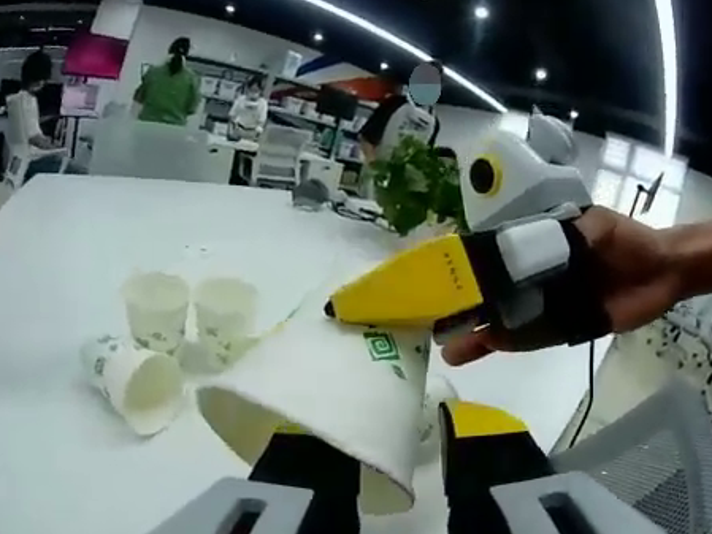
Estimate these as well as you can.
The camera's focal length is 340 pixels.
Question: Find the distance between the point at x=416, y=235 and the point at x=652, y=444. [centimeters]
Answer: approx 79.0 cm

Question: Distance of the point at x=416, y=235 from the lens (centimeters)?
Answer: Around 92.2 cm.

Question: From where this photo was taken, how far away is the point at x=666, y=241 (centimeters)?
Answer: It's 15.4 cm away.

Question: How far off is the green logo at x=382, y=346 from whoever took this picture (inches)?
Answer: Somewhere near 4.3 in.

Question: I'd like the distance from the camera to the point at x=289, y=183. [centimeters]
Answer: It's 309.8 cm away.

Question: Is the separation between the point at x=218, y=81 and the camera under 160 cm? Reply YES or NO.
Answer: NO

